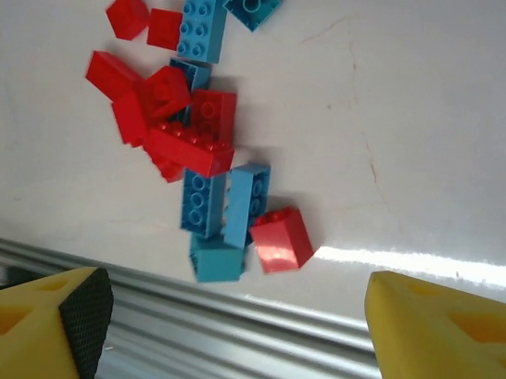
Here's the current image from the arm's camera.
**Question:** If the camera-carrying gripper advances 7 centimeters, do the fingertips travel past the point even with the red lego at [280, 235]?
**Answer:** no

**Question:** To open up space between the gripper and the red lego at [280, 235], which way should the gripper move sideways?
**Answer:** left

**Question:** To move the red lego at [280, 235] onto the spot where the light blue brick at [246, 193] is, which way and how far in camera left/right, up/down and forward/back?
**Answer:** left by 2.4 centimeters; up by 3.1 centimeters; forward by 1.1 centimeters

